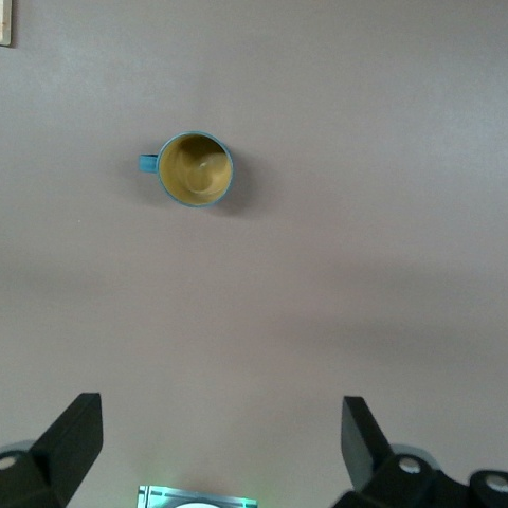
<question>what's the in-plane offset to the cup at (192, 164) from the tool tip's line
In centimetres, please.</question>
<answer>Left: 6.3 centimetres; up: 13.4 centimetres</answer>
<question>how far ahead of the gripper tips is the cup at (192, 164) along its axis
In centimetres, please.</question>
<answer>Approx. 38.3 centimetres</answer>
